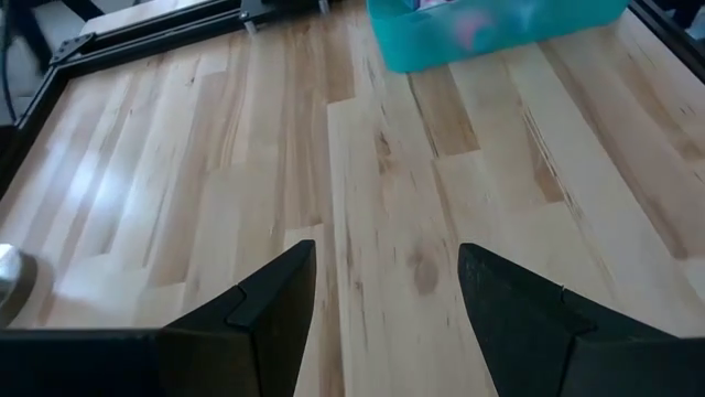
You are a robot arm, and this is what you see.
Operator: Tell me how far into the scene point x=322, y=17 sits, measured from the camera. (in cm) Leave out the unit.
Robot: 48
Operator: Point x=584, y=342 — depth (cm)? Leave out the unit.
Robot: 6
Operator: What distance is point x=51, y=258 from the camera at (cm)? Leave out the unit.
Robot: 35
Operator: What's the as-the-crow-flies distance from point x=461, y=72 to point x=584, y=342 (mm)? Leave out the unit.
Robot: 346
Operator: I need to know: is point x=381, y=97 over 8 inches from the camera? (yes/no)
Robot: Yes
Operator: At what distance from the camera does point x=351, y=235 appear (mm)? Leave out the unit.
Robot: 286
